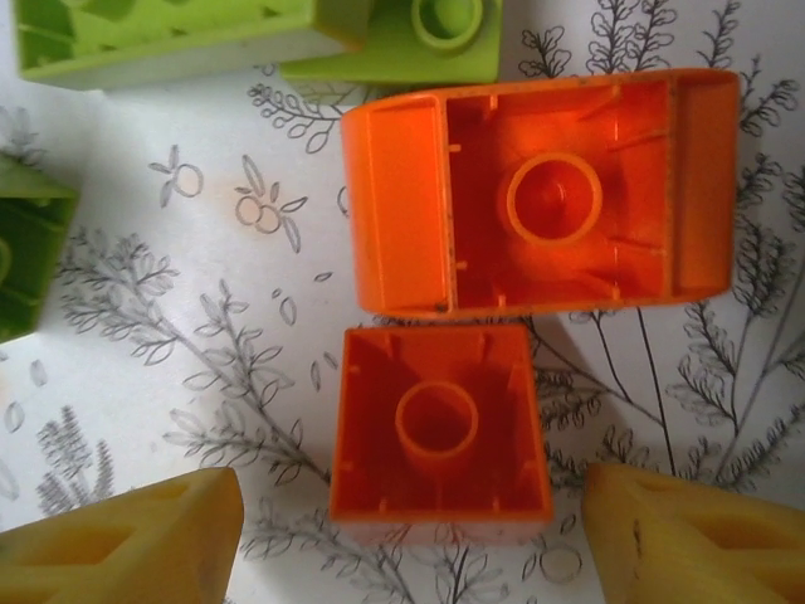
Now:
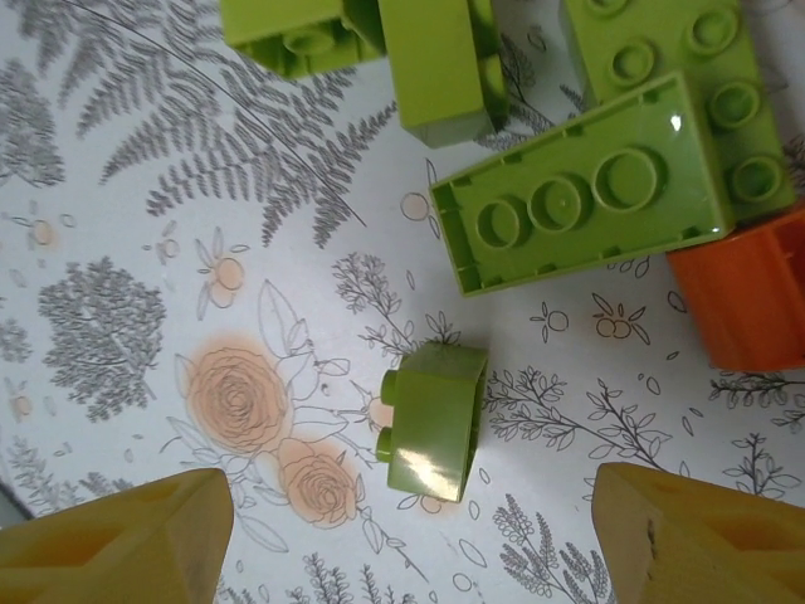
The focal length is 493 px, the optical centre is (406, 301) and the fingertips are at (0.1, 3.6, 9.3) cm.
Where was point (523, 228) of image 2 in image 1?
out of view
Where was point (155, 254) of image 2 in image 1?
out of view
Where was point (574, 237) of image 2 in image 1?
out of view
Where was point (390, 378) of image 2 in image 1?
out of view
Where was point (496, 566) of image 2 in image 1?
[28, 502]
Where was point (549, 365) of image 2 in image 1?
[161, 241]
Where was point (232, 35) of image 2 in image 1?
out of view
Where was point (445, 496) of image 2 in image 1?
out of view
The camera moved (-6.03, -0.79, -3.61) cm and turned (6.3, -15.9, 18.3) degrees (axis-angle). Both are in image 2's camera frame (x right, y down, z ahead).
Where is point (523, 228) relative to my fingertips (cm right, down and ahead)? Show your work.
In image 1: out of view, so can't triangulate
Depth ≈ 11.9 cm
Right of the camera = (x - centre x) × depth / focal length = (523 - 406) × 11.9 / 493 = 2.8 cm
Down from the camera = (y - centre y) × depth / focal length = (228 - 301) × 11.9 / 493 = -1.8 cm
From the fingertips = (right, down, depth) - fingertips = (2.8, -1.8, 11.9) - (0.1, 3.6, 9.3) = (2.7, -5.4, 2.6) cm
Would the fingertips close on that exact spot? no
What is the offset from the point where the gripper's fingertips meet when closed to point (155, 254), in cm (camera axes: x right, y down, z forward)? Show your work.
In image 1: out of view, so can't triangulate
Depth ≈ 17.0 cm
Right of the camera = (x - centre x) × depth / focal length = (155 - 406) × 17.0 / 493 = -8.7 cm
Down from the camera = (y - centre y) × depth / focal length = (254 - 301) × 17.0 / 493 = -1.6 cm
From the fingertips = (right, down, depth) - fingertips = (-8.7, -1.6, 17.0) - (0.1, 3.6, 9.3) = (-8.8, -5.2, 7.7) cm
Would the fingertips close on that exact spot? no
